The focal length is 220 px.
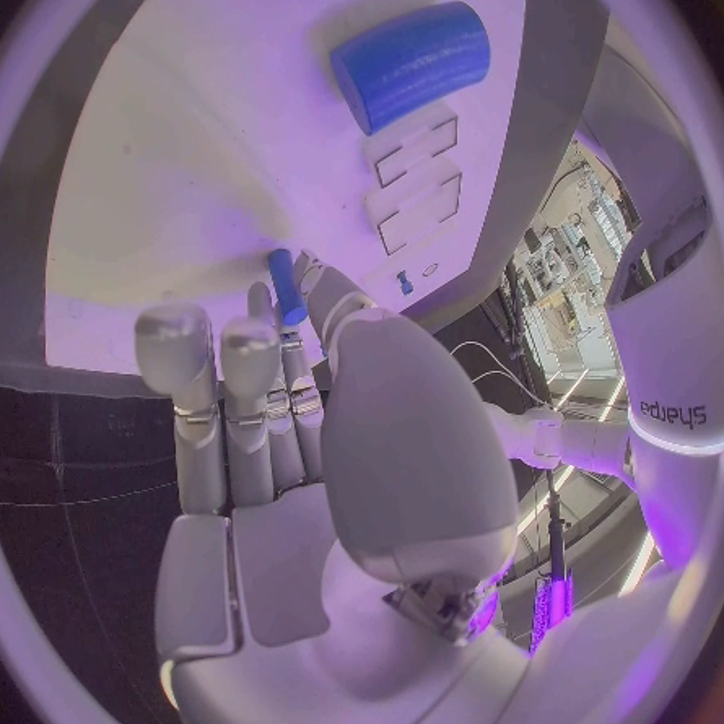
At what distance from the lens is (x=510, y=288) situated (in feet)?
2.082

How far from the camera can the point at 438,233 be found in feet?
0.671

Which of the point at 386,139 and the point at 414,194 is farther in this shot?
the point at 414,194

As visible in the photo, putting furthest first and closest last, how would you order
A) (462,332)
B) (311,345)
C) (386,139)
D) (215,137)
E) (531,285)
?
(531,285) → (462,332) → (311,345) → (386,139) → (215,137)

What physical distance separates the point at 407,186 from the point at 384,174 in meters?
0.019

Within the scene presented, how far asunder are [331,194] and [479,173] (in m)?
0.136

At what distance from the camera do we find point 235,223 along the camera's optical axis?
0.345 ft

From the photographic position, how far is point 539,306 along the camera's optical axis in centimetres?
249.2

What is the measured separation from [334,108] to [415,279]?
0.215 m

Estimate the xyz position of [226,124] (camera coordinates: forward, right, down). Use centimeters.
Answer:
(6.0, -5.6, -8.1)

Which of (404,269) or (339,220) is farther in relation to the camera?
(404,269)

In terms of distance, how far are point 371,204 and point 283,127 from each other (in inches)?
2.81

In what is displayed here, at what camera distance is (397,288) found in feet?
0.898

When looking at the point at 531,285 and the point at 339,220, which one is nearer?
the point at 339,220

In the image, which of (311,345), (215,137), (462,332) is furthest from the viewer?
(462,332)

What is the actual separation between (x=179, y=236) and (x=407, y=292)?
21.0 centimetres

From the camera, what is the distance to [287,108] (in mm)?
67

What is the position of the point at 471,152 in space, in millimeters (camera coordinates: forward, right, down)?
(127, 86, -126)

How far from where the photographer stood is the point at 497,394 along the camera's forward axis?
71.4 cm

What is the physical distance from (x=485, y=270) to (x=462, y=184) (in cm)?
29.6

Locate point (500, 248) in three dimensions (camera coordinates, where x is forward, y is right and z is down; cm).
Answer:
(32.7, 24.7, -15.7)

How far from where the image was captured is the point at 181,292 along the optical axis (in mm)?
121

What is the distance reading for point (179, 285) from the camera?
116 millimetres
